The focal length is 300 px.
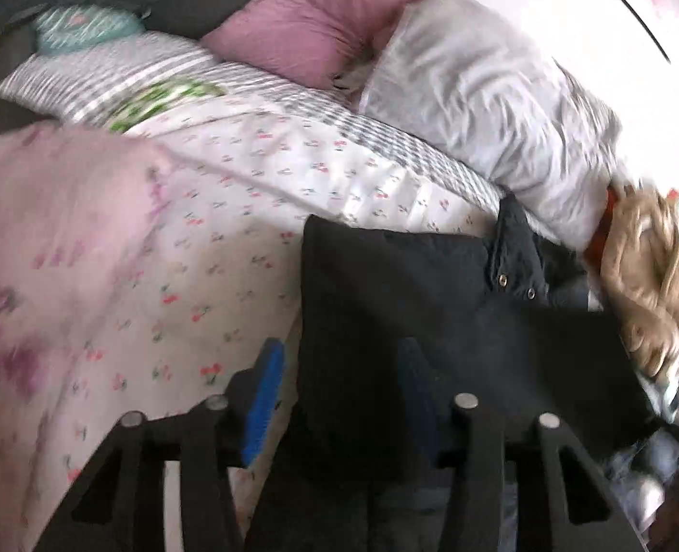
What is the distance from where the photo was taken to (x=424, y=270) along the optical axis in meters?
0.255

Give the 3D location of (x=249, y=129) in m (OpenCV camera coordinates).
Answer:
(-0.104, -0.168, 0.299)

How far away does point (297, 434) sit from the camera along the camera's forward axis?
150 millimetres

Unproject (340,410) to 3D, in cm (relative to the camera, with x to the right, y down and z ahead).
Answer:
(0.1, 7.8, 15.9)

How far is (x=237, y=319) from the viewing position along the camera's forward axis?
0.650 ft

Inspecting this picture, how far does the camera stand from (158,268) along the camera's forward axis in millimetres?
191

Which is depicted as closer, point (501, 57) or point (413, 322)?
point (413, 322)

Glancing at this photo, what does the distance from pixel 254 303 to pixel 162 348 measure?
7.5 cm

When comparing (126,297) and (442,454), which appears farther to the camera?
(126,297)

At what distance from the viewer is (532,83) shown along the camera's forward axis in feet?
1.573

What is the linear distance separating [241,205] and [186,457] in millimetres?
241

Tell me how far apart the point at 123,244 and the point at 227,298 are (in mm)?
88

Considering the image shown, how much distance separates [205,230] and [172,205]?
0.142 ft

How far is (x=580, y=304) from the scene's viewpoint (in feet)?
1.086

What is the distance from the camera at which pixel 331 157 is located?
0.320m

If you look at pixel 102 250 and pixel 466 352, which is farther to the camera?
pixel 466 352

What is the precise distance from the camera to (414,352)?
104 millimetres

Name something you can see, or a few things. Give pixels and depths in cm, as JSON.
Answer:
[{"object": "cherry-print bedsheet", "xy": [236, 219], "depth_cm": 25.0}, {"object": "jacket", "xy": [400, 296], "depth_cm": 22.2}]
